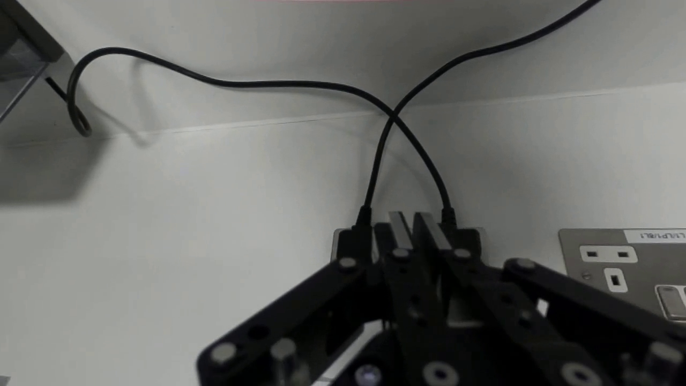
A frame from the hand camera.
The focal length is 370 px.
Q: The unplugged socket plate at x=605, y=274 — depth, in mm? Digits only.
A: 296
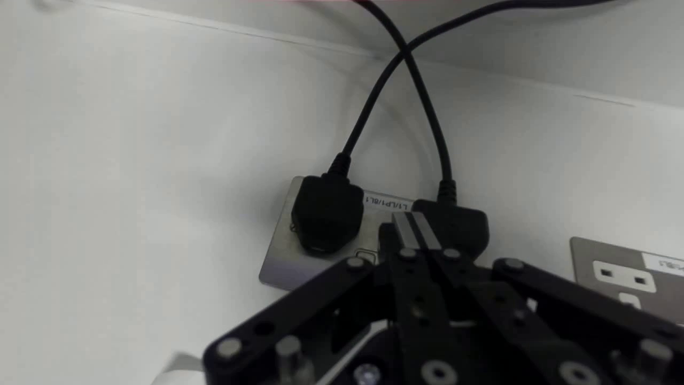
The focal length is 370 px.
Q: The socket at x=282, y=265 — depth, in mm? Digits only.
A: 239
